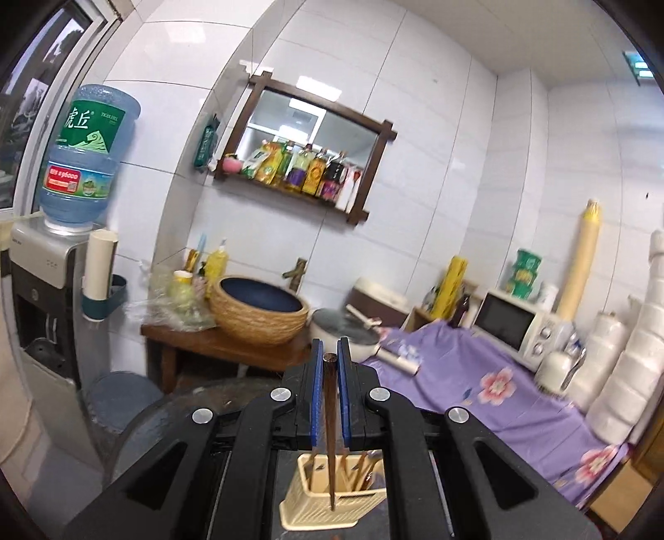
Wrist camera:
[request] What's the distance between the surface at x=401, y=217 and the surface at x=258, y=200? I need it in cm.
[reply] 74
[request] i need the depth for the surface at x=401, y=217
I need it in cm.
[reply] 131
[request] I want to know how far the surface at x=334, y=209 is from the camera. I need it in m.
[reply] 1.13
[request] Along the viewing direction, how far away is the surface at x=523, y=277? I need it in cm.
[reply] 98
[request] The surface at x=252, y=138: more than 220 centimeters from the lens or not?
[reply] Nope.
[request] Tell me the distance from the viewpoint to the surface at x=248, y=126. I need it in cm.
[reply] 100
